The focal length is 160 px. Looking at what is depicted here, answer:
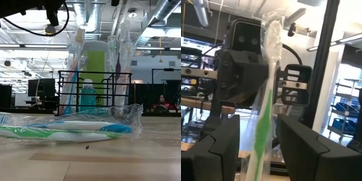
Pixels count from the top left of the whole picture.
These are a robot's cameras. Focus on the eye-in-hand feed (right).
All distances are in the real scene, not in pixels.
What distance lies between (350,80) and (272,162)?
14.536 feet

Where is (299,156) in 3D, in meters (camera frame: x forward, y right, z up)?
(0.077, 0.012, -0.030)

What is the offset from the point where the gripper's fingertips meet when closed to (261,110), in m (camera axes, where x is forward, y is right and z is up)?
(0.015, -0.001, 0.005)

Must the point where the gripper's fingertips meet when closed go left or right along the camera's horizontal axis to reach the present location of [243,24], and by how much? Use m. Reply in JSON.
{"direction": "left", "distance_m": 0.029}

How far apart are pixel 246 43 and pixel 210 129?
423 mm

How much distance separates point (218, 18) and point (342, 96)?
364.3 cm

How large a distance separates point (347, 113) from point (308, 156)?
447.8 centimetres

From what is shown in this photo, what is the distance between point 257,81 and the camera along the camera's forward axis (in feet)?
0.479

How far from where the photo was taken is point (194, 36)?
3720 mm

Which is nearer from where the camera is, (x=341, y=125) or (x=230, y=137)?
(x=230, y=137)

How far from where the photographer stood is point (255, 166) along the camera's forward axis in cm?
11.9

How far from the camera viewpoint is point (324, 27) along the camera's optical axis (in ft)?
2.138

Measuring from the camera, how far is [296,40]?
168.12 inches

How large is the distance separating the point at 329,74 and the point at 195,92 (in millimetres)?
4217

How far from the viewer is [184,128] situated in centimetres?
234.2

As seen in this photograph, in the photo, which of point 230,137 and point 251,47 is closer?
point 230,137

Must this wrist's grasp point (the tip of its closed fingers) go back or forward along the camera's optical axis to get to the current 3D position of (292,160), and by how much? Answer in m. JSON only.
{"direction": "back", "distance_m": 0.025}

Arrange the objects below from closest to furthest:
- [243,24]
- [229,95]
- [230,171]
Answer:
[230,171] < [229,95] < [243,24]

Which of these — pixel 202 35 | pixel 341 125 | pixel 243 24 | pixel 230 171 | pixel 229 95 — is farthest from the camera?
pixel 341 125

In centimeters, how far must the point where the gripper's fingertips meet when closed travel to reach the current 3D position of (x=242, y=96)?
6.3

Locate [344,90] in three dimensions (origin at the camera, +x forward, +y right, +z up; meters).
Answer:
(4.580, 1.875, 0.006)

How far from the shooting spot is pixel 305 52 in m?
4.326

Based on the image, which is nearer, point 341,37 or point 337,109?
point 341,37

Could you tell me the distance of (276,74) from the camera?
13.2 centimetres

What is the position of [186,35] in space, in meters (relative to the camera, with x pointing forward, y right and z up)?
(3.672, -2.045, 1.341)

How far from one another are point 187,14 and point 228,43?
429.2cm

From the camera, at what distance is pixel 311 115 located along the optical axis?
652 millimetres
